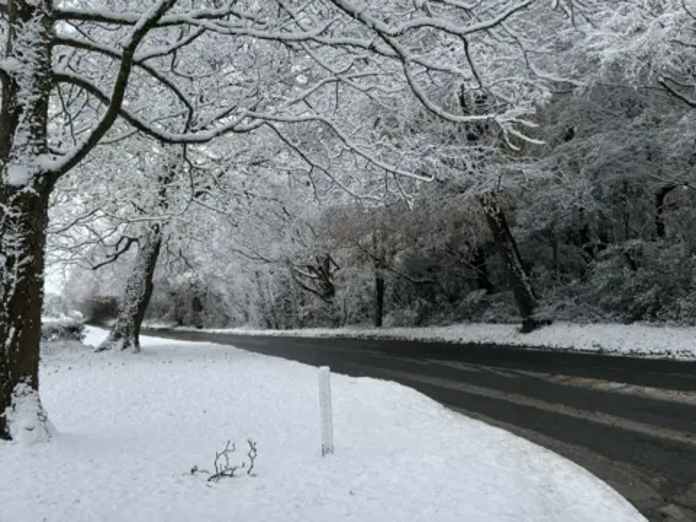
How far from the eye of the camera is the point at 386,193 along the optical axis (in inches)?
288

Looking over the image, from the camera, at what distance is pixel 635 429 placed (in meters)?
7.70

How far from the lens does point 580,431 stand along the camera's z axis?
771cm

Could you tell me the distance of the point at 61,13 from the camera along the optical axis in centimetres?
586

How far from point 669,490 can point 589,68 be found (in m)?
15.0

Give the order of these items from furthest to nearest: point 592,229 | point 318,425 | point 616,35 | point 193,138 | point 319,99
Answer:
point 592,229, point 616,35, point 319,99, point 318,425, point 193,138

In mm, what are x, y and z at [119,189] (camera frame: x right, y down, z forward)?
(-5636, -1773, 13930)

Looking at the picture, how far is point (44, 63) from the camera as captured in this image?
5795mm

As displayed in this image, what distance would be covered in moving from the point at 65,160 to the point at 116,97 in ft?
3.69

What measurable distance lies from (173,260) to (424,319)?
12.3 meters

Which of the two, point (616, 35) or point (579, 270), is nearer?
point (616, 35)

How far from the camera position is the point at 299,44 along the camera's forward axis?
6348 millimetres

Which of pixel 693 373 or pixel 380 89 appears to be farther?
pixel 693 373

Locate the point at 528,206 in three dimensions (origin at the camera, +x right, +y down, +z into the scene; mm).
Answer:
(6550, -1985, 21750)

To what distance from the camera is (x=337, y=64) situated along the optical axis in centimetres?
767

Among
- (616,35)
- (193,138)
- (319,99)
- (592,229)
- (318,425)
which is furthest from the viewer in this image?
(592,229)

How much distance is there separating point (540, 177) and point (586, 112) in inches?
102

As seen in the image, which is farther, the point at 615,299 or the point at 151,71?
the point at 615,299

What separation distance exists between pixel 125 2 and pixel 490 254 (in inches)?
801

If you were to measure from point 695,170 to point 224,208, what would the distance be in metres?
14.3

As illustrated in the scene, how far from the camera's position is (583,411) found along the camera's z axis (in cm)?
884

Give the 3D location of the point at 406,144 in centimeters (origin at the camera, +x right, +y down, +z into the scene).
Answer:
(98, -197, 990)

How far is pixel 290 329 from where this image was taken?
36639 mm
